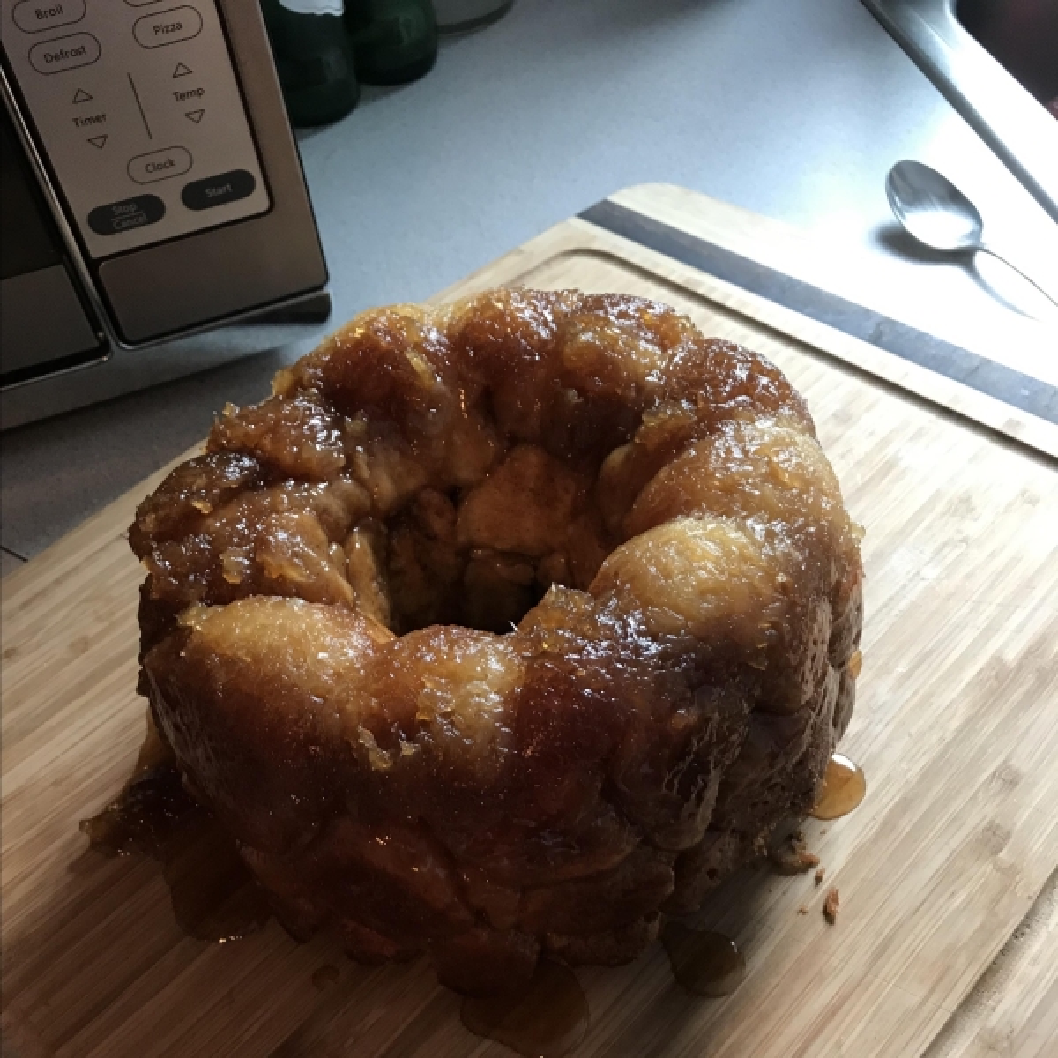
Report the depth value at the "start" button located at x=217, y=189. Give it in metres. Format: JSON
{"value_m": 0.682}
how long the "defrost" button label located at x=64, y=53 is? Give it in metres. Format: JSON
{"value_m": 0.025}
The length of the hole in center of bread located at x=484, y=543 is what? Give it in metres. Format: JSON
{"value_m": 0.085}
Guess the length of the black button located at x=127, y=214. Give it in metres. Format: JSON
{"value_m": 0.030}
